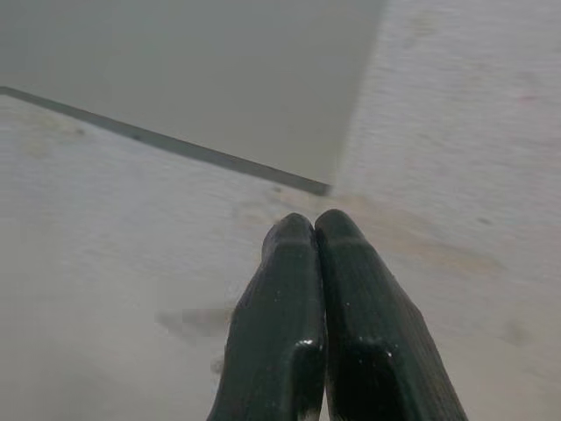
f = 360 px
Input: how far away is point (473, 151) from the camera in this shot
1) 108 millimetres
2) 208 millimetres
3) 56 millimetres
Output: 2) 208 millimetres
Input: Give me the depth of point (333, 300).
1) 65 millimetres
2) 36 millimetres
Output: 1) 65 millimetres
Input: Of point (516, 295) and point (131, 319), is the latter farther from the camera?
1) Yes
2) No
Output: 1) Yes
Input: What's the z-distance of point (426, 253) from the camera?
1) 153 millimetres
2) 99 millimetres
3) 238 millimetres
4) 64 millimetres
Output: 3) 238 millimetres
